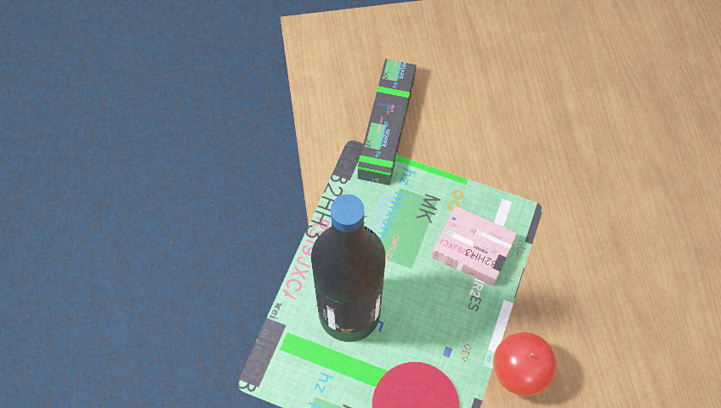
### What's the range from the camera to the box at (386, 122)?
1.04 metres

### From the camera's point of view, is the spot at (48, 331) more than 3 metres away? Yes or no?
no

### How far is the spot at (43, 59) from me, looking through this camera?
1.90 metres

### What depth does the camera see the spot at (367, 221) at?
1.02 metres

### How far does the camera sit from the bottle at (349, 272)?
0.77 metres

